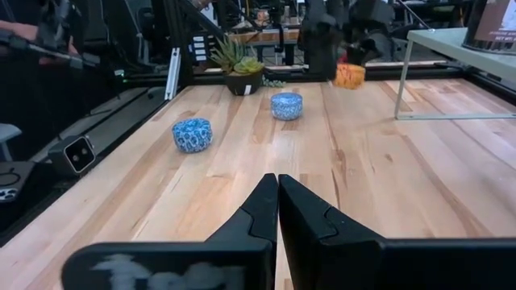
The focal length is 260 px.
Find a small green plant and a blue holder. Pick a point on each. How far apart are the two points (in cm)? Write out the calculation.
Small green plant: at (247, 67), depth ~ 63.1 cm
Blue holder: at (192, 132), depth ~ 40.7 cm
Gap across the image ~ 18.5 cm
Depth gap = 63.1 - 40.7 = 22.4 cm
Straight-line distance = sqrt(gap across the image**2 + depth gap**2) = sqrt(18.5**2 + 22.4**2) = 29.1 cm
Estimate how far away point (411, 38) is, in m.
0.407
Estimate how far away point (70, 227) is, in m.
0.296
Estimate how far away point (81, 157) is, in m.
0.381
